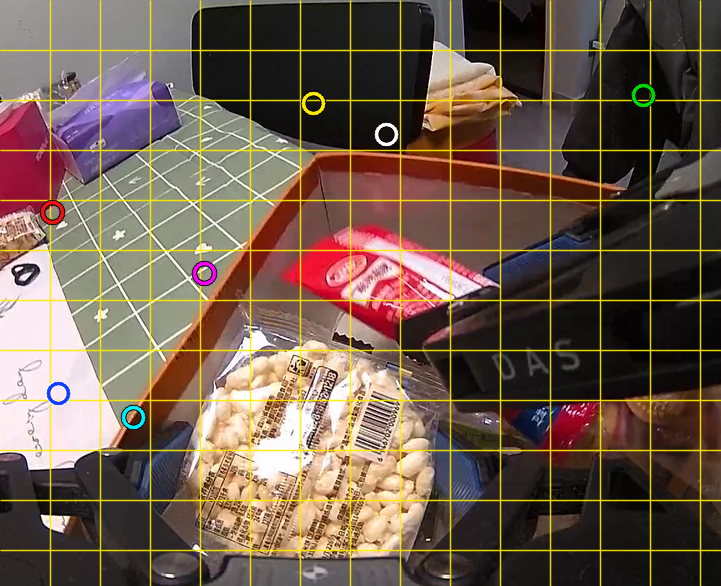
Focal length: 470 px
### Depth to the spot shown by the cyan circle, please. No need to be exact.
Close to 12 centimeters.

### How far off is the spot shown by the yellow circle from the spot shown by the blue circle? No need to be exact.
Approximately 44 centimeters.

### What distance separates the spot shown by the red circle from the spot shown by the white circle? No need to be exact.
Close to 40 centimeters.

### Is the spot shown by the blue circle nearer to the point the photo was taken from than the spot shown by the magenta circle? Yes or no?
yes

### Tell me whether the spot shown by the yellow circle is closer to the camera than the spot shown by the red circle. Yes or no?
no

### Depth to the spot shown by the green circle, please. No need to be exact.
Its depth is about 53 centimeters.

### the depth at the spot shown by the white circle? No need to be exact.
The depth is 51 centimeters.

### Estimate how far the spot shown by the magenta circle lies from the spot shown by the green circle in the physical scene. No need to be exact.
~62 centimeters

